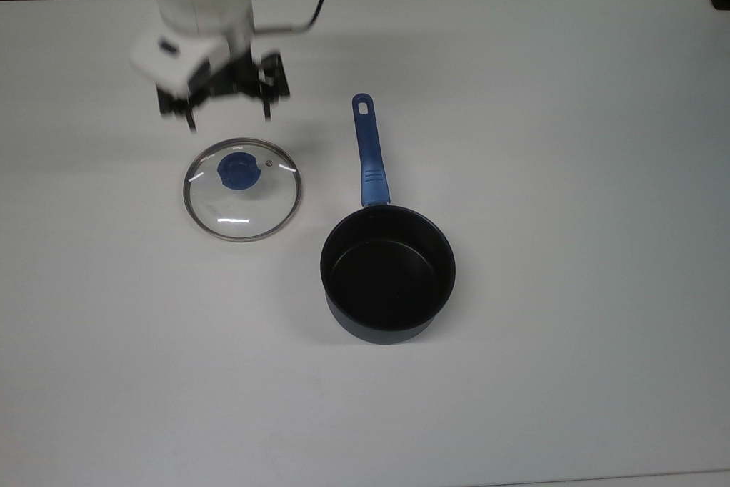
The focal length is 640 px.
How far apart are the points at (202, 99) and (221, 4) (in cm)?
17.6
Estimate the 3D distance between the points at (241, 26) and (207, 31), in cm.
3.6
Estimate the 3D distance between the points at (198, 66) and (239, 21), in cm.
5.7
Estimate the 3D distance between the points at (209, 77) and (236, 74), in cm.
2.9
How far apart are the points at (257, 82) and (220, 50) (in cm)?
13.8
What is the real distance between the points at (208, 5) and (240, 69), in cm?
11.1
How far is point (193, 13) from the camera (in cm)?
56.8
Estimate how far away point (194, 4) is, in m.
0.558
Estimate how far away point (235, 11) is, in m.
0.584
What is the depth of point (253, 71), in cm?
71.1
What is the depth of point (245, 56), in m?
0.665
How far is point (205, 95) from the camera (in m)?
0.720
